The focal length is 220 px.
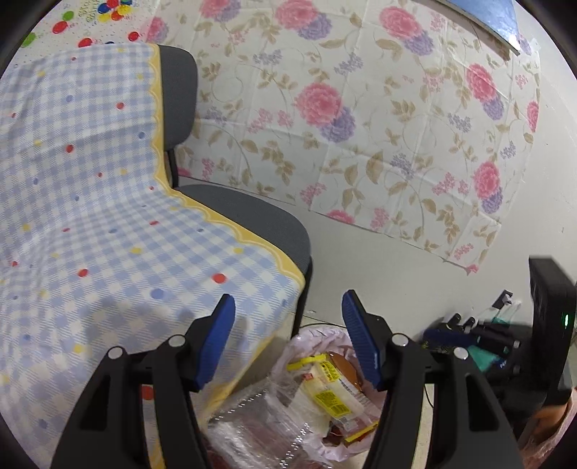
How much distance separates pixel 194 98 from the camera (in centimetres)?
40.7

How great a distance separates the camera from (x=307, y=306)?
0.776 metres

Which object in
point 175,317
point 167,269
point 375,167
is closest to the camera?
point 175,317

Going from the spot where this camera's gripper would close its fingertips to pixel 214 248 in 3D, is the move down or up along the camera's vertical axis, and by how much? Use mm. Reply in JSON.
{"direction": "up", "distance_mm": 29}

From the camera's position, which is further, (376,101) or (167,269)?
(376,101)

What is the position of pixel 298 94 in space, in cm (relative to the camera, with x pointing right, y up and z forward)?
(2.5, 35.6, 44.5)

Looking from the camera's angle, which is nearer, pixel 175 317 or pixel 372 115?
pixel 175 317

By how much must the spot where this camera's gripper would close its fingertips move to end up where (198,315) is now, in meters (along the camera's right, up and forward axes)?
(-0.085, -0.034, 0.062)

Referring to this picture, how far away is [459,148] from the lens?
398 millimetres

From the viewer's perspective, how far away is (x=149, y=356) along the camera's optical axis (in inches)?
2.61

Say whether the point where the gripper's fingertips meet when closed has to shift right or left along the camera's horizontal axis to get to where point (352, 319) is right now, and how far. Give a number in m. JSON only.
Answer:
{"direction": "right", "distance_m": 0.032}

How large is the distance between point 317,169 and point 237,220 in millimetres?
283

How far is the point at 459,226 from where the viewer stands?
0.498 metres

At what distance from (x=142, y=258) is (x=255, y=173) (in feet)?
1.336

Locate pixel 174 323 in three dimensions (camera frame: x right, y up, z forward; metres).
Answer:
(-0.105, -0.073, 0.177)

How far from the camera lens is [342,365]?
0.441m

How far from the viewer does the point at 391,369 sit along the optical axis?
6.3cm

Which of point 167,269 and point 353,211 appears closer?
point 167,269

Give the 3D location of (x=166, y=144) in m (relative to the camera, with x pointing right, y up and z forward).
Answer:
(-0.266, 0.218, 0.399)

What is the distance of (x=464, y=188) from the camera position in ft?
1.459

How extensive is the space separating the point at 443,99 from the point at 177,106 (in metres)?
0.622

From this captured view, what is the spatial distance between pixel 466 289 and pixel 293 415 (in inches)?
27.49

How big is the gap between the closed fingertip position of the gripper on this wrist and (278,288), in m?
0.131

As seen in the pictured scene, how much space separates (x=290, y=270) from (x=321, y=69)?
1.517ft

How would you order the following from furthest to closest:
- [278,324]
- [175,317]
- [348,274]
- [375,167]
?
1. [348,274]
2. [375,167]
3. [278,324]
4. [175,317]

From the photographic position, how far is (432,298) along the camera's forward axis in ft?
2.084

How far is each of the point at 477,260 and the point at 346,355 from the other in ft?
1.734
